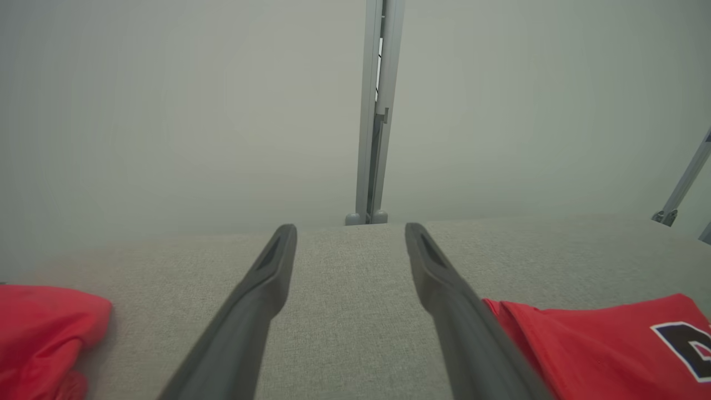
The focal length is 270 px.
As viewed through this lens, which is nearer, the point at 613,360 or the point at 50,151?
the point at 613,360

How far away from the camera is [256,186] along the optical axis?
2.127ft

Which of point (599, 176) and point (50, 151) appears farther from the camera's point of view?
point (599, 176)

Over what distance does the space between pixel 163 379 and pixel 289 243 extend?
19.3 cm

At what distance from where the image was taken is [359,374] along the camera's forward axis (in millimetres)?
206

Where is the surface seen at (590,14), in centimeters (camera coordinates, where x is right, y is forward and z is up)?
(51.6, 56.3, 43.3)

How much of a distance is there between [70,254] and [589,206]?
1206 millimetres

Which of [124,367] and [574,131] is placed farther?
[574,131]

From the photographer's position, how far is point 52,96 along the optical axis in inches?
19.55

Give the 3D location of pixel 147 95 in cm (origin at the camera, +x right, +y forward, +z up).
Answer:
(-40.9, 52.4, 22.9)

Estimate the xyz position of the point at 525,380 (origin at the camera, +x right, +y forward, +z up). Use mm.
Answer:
(34, 52, -33)

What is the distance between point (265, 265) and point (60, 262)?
0.432 meters

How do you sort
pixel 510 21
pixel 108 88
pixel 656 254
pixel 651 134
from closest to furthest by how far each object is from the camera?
1. pixel 656 254
2. pixel 108 88
3. pixel 510 21
4. pixel 651 134

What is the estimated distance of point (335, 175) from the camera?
2.182ft

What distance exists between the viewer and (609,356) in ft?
0.583

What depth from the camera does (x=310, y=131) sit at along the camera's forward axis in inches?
23.89

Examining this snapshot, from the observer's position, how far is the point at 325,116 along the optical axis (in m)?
0.596

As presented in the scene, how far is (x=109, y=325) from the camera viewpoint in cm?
23.8

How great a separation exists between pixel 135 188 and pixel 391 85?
2.030ft

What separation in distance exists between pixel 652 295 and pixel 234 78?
722 millimetres

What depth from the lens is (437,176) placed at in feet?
2.350

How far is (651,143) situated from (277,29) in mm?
1028

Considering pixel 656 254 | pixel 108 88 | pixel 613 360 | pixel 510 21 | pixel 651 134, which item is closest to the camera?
pixel 613 360
